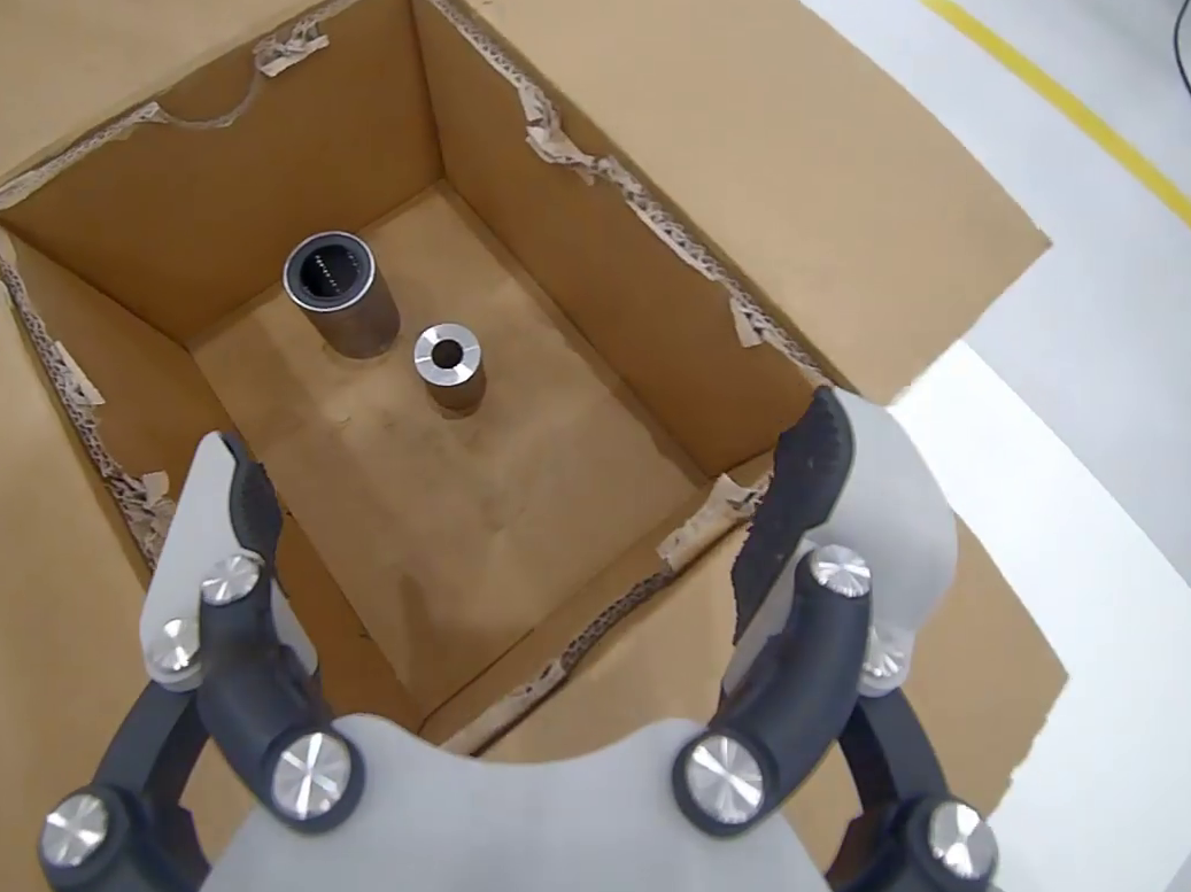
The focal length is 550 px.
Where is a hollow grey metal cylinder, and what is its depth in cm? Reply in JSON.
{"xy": [364, 319], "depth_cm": 31.6}
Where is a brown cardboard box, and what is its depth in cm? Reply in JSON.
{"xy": [589, 142], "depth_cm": 23.7}
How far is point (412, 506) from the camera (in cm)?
33.2
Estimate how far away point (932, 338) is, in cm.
19.9
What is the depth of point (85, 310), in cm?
25.3
